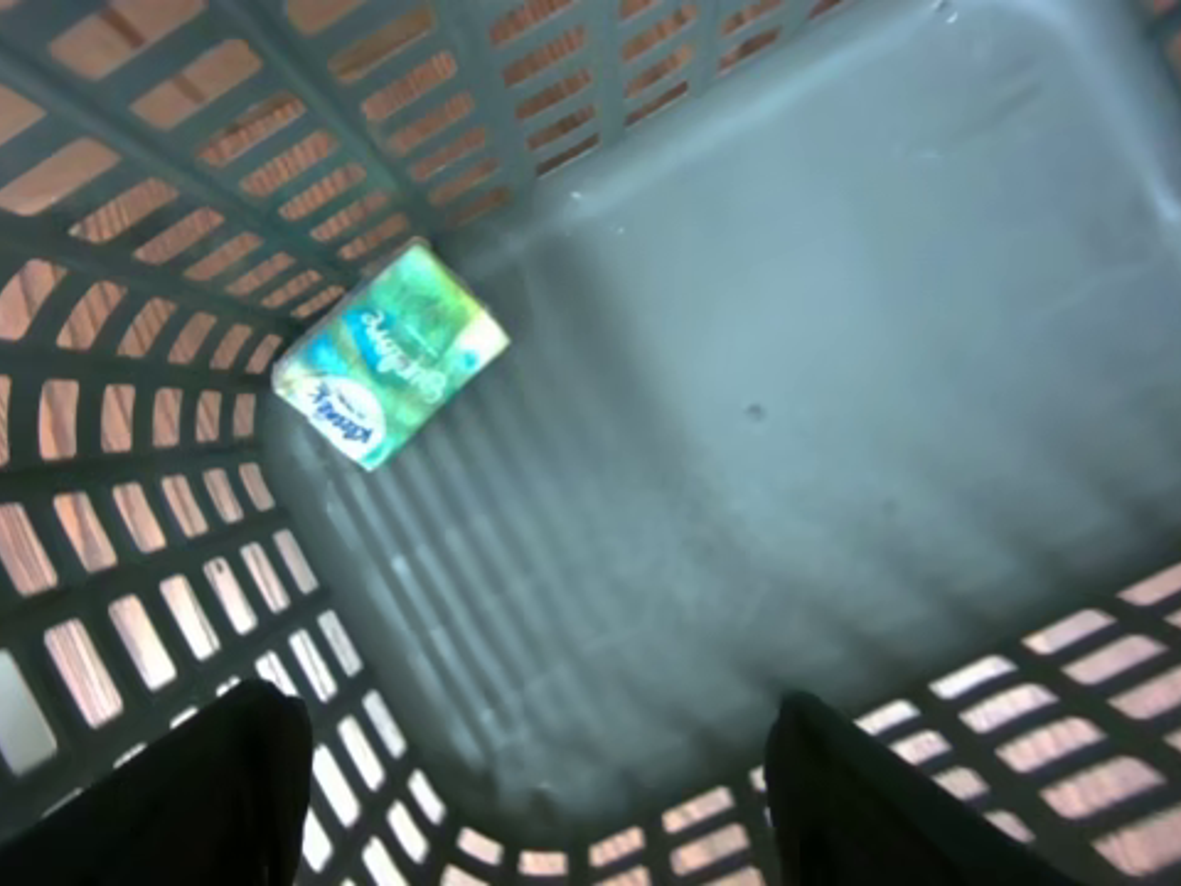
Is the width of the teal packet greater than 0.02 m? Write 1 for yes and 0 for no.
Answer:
1
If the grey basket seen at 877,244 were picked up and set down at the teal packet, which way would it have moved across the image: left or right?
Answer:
left
